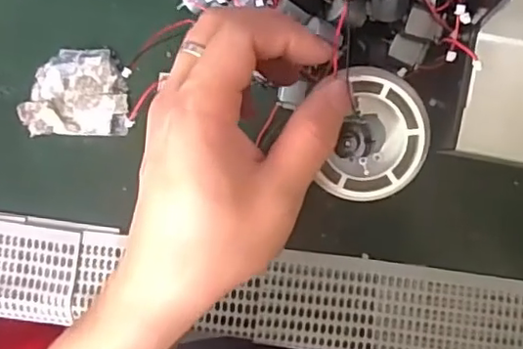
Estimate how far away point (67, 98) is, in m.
0.363
